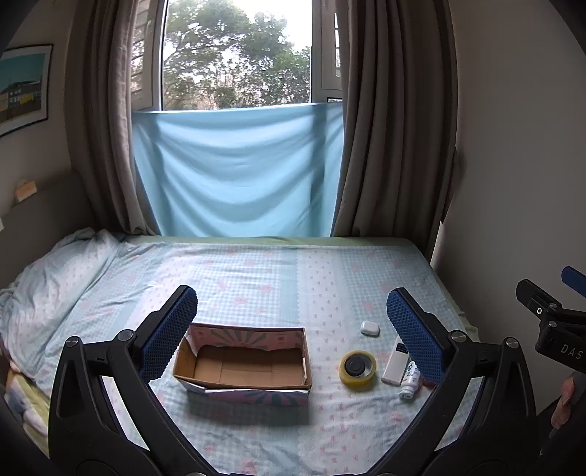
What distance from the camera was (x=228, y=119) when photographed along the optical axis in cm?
102.1

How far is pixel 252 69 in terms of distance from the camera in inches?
37.05

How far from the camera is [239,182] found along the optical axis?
1.16 meters

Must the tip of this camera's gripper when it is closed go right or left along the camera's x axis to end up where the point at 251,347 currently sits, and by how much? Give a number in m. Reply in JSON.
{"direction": "left", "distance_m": 0.119}

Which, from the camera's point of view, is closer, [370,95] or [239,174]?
[370,95]

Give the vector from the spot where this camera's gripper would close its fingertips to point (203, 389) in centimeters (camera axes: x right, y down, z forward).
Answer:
(-20.2, 33.5, 24.8)

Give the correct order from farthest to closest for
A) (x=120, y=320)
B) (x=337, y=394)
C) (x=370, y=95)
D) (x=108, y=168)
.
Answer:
(x=108, y=168) > (x=370, y=95) > (x=120, y=320) > (x=337, y=394)

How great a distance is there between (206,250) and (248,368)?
2.082 ft

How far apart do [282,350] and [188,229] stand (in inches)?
37.44

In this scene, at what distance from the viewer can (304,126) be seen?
3.463 ft

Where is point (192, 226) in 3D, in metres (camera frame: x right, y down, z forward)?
(-0.594, 0.003, 1.235)

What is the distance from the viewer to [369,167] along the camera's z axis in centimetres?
93.7

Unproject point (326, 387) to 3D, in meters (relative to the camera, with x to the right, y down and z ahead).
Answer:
(0.090, 0.431, 0.480)

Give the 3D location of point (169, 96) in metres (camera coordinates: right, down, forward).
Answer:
(-0.689, -0.722, 0.965)

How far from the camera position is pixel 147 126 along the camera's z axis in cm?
96.3

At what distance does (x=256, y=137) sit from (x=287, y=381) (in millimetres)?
1046

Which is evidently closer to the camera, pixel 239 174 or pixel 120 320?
pixel 120 320

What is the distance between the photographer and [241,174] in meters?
1.14

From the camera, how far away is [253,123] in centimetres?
103.9

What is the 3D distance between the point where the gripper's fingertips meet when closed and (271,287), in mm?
749

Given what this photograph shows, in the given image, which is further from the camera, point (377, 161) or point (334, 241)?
point (334, 241)

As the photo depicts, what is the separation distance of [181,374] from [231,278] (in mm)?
489

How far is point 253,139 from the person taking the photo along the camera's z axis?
107.0cm

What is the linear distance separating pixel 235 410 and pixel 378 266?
804mm

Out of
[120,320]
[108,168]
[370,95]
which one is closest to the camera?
[120,320]

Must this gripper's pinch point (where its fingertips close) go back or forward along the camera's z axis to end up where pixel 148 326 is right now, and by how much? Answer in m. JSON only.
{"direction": "back", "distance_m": 0.058}

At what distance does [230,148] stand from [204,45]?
2.089ft
